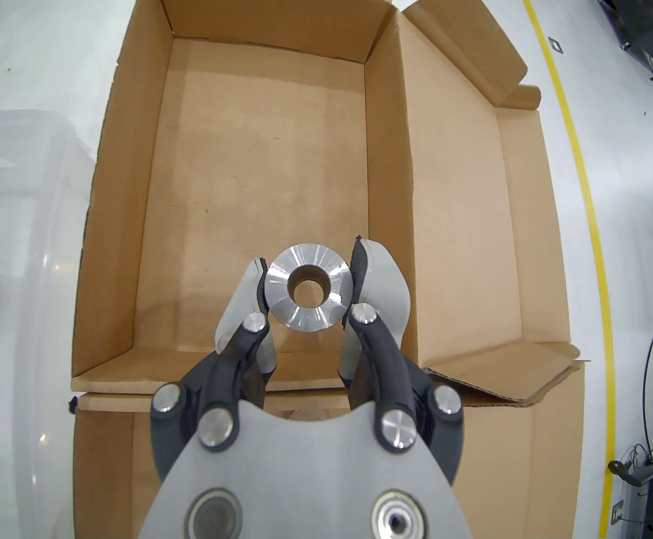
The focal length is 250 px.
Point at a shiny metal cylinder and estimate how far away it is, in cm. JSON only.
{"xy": [302, 259], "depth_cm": 11.3}
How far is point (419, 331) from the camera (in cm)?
16.9
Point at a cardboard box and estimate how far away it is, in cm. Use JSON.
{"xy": [259, 128], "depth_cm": 23.6}
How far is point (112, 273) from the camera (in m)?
0.165
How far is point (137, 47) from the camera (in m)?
0.175
